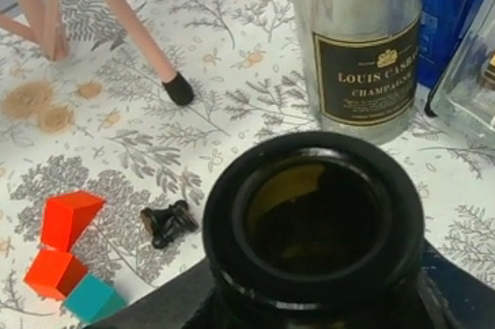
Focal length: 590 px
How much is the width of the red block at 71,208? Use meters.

Something like 0.044 meters.

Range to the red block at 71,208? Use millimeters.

Approximately 413 millimeters.

